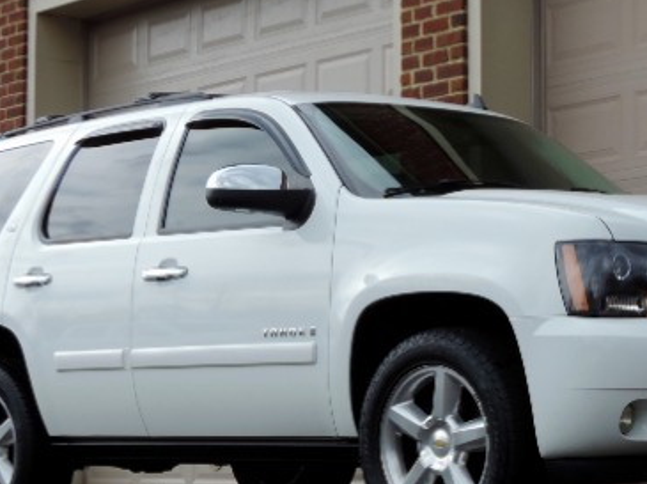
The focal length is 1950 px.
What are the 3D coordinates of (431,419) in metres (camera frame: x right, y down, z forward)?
(0.38, 0.63, 6.89)

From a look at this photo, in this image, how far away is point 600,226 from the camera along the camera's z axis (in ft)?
21.6

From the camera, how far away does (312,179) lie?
298 inches

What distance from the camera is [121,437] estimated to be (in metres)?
8.35

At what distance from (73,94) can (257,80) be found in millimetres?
2136

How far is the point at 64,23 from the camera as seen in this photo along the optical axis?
14.5m

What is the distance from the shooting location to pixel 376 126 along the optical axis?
7.95m

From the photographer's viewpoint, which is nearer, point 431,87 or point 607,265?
point 607,265

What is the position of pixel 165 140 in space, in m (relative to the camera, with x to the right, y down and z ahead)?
(-0.68, -0.43, 8.44)

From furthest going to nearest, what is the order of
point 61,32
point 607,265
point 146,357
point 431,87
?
point 61,32 → point 431,87 → point 146,357 → point 607,265

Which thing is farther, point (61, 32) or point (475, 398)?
point (61, 32)

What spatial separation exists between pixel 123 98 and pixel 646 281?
26.6 feet

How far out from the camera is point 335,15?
12.4 meters

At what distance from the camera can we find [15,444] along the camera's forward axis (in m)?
8.75

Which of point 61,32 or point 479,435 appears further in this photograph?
point 61,32

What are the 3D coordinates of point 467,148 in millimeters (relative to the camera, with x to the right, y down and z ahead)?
(589, -386, 8006)

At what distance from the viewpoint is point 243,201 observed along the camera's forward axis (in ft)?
24.0

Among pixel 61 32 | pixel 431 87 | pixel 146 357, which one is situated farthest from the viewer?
pixel 61 32

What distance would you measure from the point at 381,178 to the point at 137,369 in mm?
1413

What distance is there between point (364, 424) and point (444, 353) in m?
0.45

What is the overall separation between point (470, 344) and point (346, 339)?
2.07 feet

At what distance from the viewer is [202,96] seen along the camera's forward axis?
8.55 m

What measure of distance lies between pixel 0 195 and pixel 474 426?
10.9 feet
